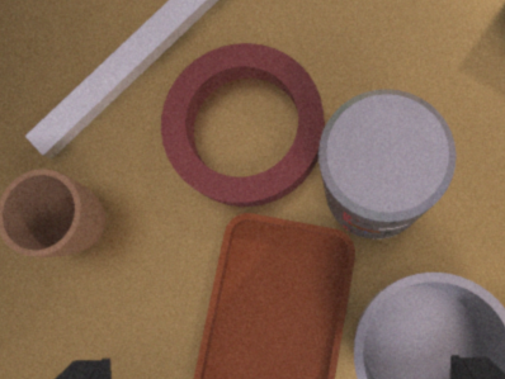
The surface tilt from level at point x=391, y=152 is 0°.
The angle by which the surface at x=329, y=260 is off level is 0°.
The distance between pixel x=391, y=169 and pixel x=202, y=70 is 18cm.
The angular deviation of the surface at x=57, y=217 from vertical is 90°.
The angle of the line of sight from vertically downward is 12°.
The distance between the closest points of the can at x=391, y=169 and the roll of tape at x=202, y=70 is 1cm.
